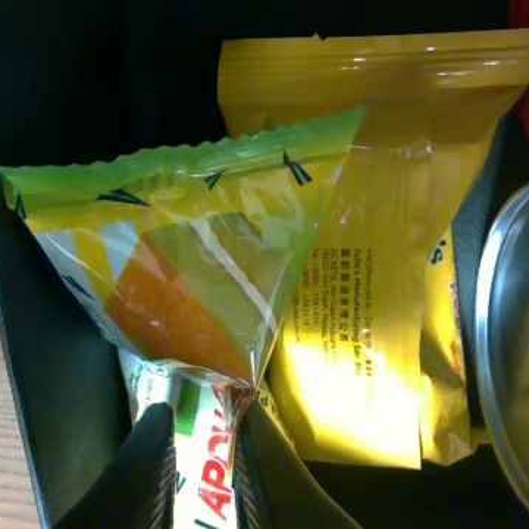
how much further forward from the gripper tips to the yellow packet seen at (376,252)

23 mm.

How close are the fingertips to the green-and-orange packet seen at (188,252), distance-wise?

42 mm.

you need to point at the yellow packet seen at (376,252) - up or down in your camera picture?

Up.

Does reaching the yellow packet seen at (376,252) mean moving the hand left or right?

Right.

